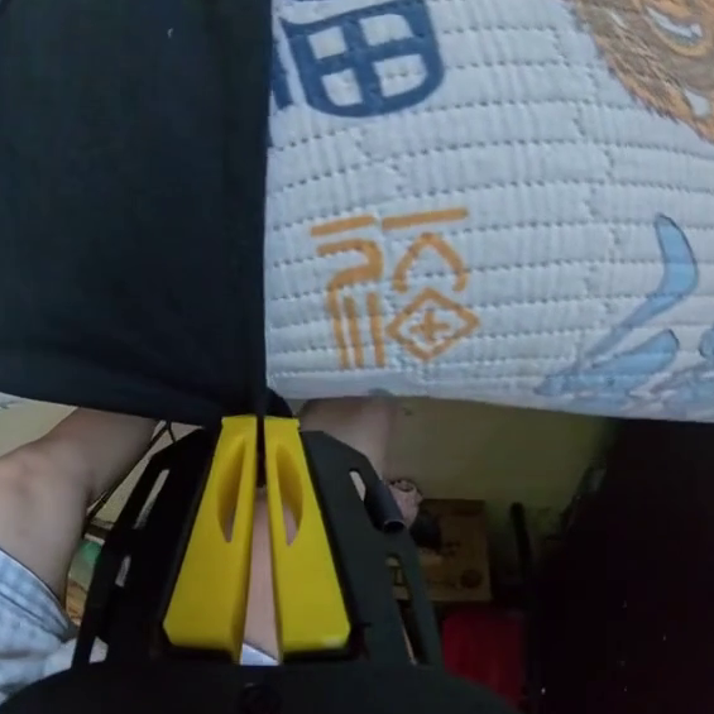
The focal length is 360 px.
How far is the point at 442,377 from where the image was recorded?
166 millimetres

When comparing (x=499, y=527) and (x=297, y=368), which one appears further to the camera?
(x=499, y=527)

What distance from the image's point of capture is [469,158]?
114mm

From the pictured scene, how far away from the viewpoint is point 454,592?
0.646 m

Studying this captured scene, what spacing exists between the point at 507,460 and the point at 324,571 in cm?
88.5

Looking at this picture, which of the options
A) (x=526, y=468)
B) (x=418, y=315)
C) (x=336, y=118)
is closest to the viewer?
(x=336, y=118)

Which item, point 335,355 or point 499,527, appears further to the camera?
point 499,527

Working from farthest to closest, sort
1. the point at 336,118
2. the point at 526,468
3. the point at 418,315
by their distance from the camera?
the point at 526,468
the point at 418,315
the point at 336,118

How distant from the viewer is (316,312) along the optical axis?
15.0 centimetres

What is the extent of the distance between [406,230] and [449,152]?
3.2 centimetres

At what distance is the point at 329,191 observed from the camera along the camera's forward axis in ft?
0.414

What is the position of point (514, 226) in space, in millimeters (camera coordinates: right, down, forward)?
(57, -47, 121)

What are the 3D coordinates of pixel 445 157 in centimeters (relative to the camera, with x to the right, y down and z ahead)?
(3.3, -6.8, 11.6)

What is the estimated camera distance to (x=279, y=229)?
0.442 feet

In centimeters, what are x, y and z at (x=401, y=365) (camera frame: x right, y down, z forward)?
(2.0, 0.3, 16.1)

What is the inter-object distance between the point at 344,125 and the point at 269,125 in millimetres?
27

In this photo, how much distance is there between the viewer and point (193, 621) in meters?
0.048

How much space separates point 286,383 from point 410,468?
2.511ft

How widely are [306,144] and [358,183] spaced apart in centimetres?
2.4

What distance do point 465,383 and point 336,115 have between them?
12.4cm

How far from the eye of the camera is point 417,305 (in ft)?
0.462

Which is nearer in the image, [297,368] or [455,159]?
[455,159]

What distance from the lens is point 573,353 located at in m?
0.144
